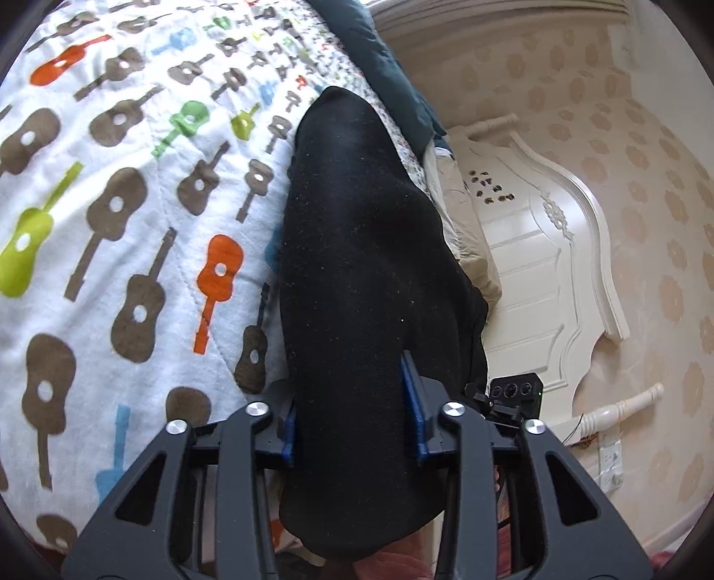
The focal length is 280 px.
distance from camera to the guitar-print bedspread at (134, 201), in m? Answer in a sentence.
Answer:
Seen from the camera, the guitar-print bedspread at (134, 201) lies at a depth of 0.068m.
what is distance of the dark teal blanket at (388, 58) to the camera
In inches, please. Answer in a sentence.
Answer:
The dark teal blanket at (388, 58) has a depth from the camera of 22.4in.
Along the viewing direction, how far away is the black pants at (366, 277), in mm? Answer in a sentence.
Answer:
The estimated depth of the black pants at (366, 277) from the camera is 109mm.
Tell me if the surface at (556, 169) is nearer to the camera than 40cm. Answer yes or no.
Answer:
No
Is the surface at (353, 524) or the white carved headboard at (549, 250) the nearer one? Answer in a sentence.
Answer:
Between the surface at (353, 524) and the white carved headboard at (549, 250), the lens is nearest to the surface at (353, 524).
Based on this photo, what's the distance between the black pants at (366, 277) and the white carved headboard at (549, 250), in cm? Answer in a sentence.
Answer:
The Euclidean distance from the black pants at (366, 277) to the white carved headboard at (549, 250) measures 103.6cm.
